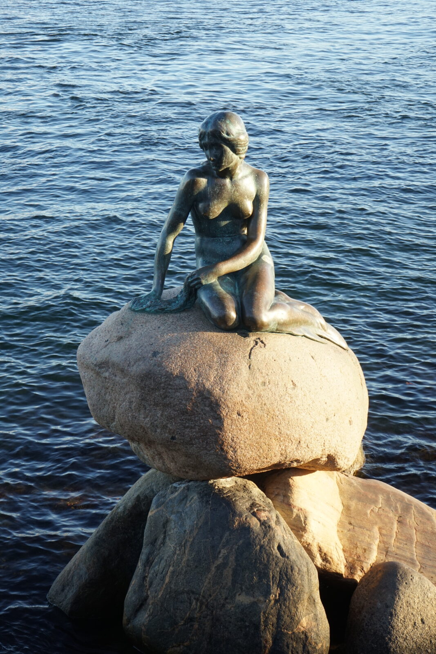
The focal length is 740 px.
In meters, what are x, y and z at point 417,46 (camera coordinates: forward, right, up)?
(33.50, 9.01, 12.66)

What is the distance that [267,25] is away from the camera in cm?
3766

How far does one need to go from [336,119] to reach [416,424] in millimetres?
15413

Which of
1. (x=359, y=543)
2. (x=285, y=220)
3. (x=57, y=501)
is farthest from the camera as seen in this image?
(x=285, y=220)

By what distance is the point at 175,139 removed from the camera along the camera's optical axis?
2264cm

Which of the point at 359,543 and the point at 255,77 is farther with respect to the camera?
the point at 255,77

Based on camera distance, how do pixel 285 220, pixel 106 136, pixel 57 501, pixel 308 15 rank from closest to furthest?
pixel 57 501 < pixel 285 220 < pixel 106 136 < pixel 308 15

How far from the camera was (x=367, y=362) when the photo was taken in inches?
515

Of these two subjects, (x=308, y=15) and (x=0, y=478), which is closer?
(x=0, y=478)

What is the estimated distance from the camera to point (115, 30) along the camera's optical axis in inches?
1398

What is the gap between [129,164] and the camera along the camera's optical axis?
20859 millimetres

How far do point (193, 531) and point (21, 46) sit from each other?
2933 cm

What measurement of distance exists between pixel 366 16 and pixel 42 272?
31.5m

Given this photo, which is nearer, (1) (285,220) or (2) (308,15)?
(1) (285,220)

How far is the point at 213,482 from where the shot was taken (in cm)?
746

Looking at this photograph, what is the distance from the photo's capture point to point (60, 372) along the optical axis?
1280cm

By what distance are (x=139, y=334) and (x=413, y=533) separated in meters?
3.85

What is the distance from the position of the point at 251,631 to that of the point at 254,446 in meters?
1.67

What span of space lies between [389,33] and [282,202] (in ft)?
72.0

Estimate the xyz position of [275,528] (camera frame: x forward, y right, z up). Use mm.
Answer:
(7172, 558, -1951)

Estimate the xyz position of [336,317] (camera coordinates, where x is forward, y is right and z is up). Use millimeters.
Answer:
(14430, 2315, 179)

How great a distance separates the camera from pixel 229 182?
7.60 meters

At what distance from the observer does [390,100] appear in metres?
26.3
